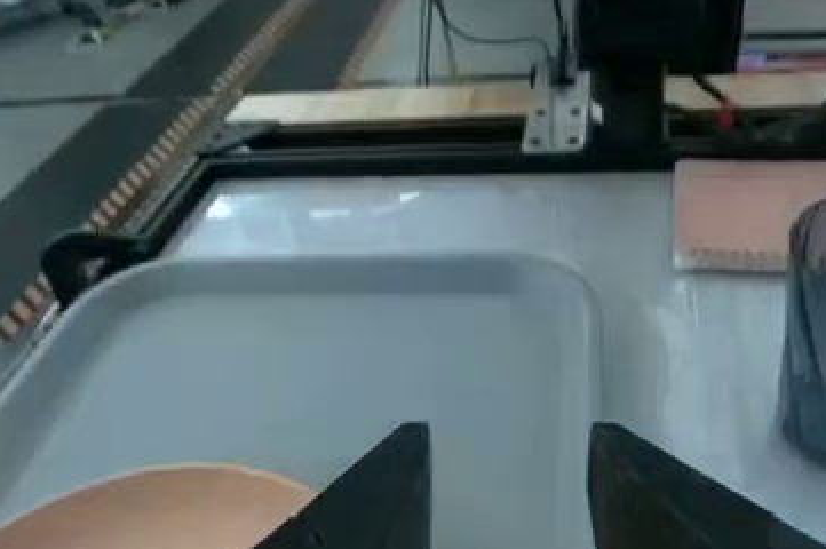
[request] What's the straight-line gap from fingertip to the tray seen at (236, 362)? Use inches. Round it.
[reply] 16 inches
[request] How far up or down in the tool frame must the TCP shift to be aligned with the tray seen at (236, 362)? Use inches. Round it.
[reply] down: 5 inches
